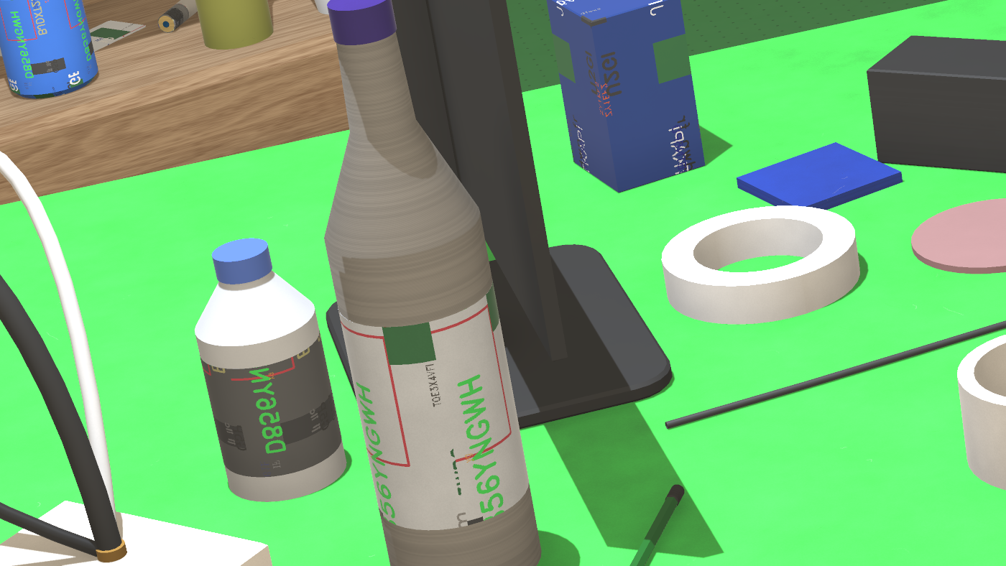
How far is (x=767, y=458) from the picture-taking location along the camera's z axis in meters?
1.646

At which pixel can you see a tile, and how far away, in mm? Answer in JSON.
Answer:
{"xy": [820, 178], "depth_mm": 1965}

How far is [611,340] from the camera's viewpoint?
178.9 cm

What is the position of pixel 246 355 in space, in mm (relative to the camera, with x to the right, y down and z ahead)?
(-134, 38, 1661)

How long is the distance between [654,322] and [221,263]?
0.288 m

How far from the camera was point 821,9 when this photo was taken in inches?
184.10

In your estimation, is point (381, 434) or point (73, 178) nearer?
point (381, 434)

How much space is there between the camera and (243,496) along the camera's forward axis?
1.704m

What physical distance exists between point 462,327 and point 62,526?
0.690ft

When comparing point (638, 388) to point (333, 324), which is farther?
point (333, 324)

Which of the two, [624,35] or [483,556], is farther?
[624,35]

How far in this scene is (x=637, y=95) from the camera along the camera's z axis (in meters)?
1.999

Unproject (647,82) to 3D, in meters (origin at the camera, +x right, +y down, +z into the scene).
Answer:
(0.091, -0.126, 1.999)

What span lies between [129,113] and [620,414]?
153.9cm

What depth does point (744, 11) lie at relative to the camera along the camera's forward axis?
472.7cm

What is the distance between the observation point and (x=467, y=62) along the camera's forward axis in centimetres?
161.0

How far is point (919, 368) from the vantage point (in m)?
1.714

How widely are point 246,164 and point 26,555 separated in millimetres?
740
